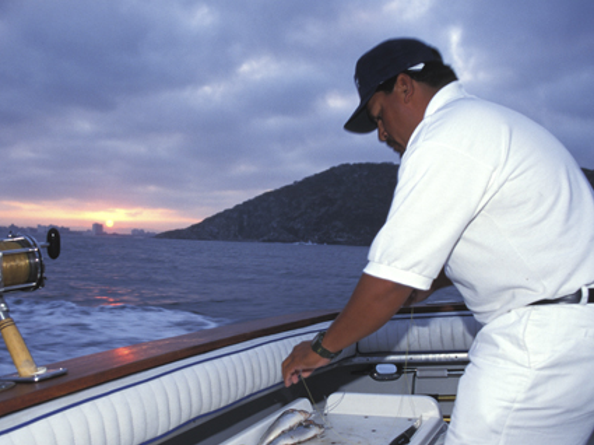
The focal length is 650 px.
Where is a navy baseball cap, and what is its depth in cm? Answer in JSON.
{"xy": [382, 73], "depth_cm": 146.8}
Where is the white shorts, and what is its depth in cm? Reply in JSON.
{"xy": [535, 398], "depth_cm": 135.0}
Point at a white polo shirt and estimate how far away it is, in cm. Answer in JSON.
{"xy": [494, 212], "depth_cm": 134.9}
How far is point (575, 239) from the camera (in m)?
1.349
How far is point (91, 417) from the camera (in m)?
1.652
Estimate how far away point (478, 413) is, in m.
1.383
